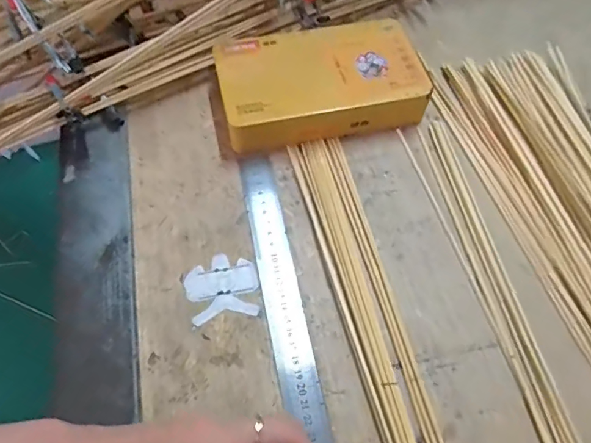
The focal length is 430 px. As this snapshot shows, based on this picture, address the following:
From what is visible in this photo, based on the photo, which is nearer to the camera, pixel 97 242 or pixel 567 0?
pixel 97 242

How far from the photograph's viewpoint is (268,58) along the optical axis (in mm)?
399

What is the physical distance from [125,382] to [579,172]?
39.7cm

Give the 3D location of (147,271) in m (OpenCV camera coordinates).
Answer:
(-0.116, 0.039, 0.339)

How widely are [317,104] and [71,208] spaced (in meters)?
0.226

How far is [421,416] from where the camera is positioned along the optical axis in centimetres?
29.1

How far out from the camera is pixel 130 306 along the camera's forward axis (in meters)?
0.324

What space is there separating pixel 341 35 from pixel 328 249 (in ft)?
0.697

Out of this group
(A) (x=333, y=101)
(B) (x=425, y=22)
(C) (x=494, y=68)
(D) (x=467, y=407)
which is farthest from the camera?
(B) (x=425, y=22)

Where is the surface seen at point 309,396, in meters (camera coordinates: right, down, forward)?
(0.009, 0.120, 0.297)

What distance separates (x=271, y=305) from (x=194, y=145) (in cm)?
16.6

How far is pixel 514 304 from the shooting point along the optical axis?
328 mm

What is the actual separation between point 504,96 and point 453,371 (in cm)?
26.6

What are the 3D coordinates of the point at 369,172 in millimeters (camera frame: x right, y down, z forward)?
(66, -43, 387)

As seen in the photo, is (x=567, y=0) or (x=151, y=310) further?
(x=567, y=0)

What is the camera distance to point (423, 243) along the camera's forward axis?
1.161 ft

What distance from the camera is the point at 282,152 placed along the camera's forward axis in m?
0.392

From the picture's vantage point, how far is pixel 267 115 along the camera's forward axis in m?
0.369

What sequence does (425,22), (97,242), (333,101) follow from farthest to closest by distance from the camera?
(425,22) > (333,101) > (97,242)

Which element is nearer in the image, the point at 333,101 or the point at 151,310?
the point at 151,310

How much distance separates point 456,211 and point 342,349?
0.152 m

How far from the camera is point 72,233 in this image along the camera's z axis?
0.349 m

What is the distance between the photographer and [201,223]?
0.361m
